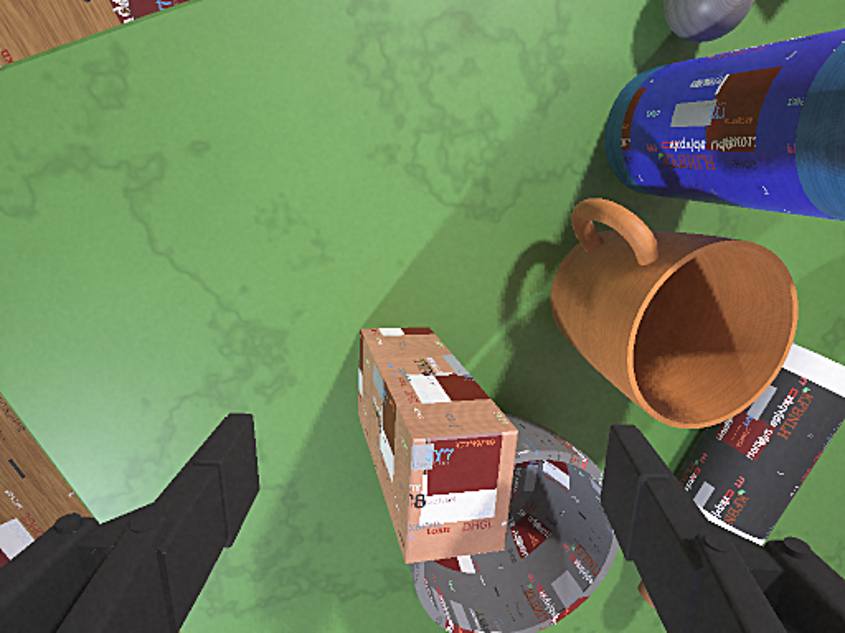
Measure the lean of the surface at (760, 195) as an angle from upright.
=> ~1 deg
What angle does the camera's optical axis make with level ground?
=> ~68 deg
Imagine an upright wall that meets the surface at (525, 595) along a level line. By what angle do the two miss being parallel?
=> ~4 deg
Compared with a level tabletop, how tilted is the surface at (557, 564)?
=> ~85 deg
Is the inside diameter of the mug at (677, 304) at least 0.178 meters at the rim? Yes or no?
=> no
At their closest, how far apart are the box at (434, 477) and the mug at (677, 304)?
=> ~0.064 meters
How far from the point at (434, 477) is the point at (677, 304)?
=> ~0.201 meters
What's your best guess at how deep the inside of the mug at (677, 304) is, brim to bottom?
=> ~0.083 meters
